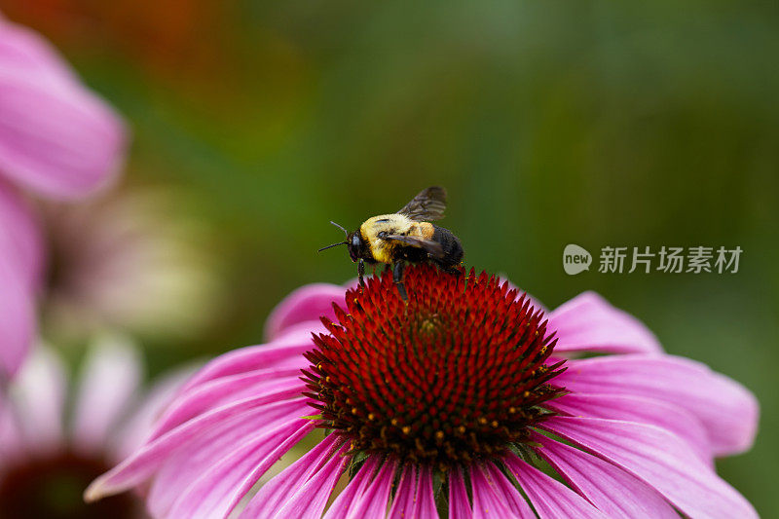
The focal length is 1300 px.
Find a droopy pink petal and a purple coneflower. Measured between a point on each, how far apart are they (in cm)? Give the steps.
Droopy pink petal: pixel (172, 444), depth ≈ 15.9 cm
Purple coneflower: pixel (446, 412), depth ≈ 15.2 cm
Offset across the image ≈ 3.3 cm
Depth offset = 15.9 − 15.2 = 0.7 cm
Distance = √(offset across the image² + depth offset²) = √(3.3² + 0.7²) = 3.4 cm
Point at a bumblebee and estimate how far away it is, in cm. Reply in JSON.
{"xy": [405, 239], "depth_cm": 16.5}
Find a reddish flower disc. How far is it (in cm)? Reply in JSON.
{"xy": [434, 368], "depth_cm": 15.3}
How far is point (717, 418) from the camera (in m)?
0.169
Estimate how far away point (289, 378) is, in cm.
17.2
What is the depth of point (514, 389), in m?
0.153
